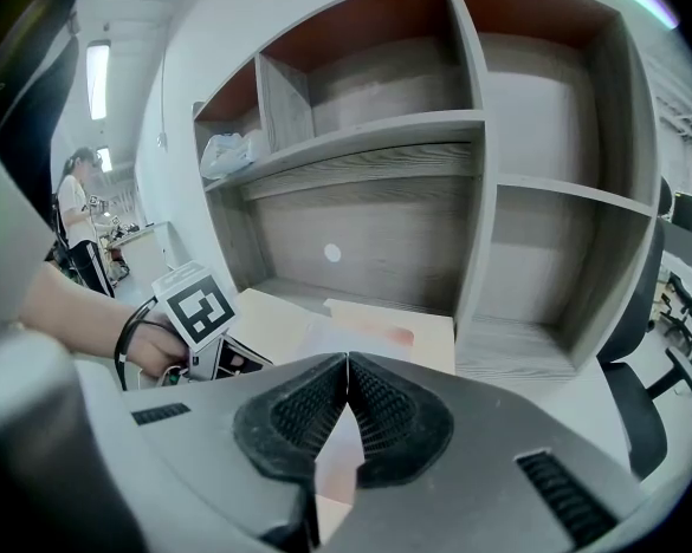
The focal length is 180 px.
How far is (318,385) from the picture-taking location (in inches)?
3.04

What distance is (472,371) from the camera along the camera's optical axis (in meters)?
0.234

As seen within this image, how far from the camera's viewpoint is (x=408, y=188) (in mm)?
292

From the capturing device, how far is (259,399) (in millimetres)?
55

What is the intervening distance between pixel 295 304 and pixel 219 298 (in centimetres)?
31.7

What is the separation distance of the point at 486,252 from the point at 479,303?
20.9 cm

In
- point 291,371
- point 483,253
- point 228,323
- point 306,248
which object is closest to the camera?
point 291,371

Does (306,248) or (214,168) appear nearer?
(214,168)

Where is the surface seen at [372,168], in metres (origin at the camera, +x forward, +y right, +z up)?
(0.290, 0.048, 0.197)

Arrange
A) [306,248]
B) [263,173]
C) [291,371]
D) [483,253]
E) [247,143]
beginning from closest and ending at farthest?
[291,371]
[483,253]
[247,143]
[263,173]
[306,248]

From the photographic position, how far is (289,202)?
17.15 inches

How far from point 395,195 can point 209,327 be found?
13.49 inches

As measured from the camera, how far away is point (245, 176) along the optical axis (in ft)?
1.073

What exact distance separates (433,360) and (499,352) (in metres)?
0.163

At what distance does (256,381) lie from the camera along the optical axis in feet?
0.220

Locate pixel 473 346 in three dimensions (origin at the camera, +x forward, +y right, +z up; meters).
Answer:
(0.272, 0.230, -0.130)

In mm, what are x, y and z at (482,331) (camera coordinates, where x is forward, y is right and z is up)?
(295, 267, -112)

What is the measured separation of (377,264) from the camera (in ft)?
1.318

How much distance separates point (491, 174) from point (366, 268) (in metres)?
0.318

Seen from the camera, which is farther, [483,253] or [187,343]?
[483,253]

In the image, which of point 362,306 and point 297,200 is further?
point 297,200

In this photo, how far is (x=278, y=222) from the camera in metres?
0.491
